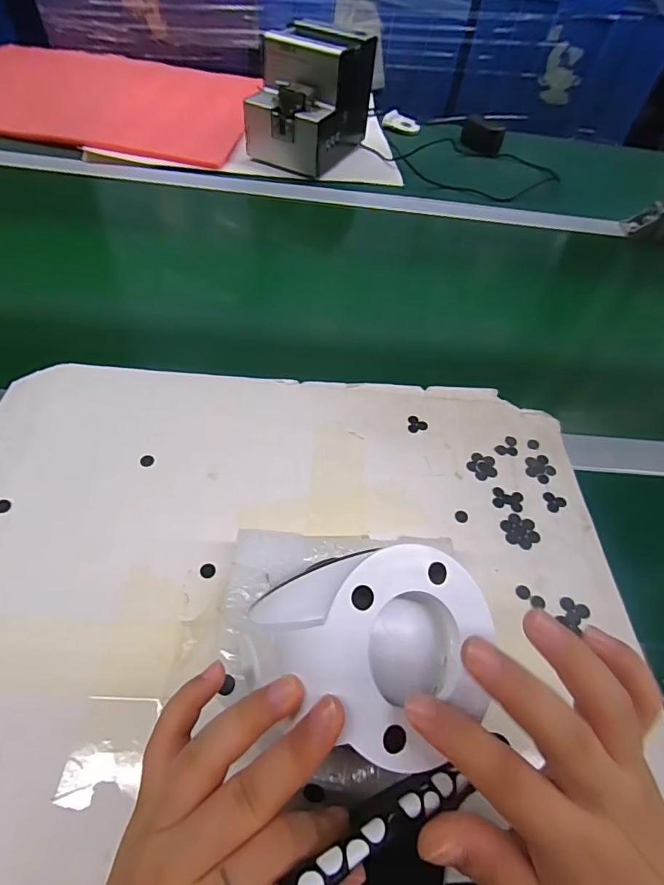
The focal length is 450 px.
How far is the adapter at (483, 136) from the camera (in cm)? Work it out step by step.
Edge pixels: (461, 130), (502, 143)
Physical size ≈ 8.0 cm
Size in pixels = √((502 − 461)² + (143 − 130)²) = 43 px
Distance = focal length × physical size / size in pixels = 450 × 8.0 / 43 = 83.7 cm
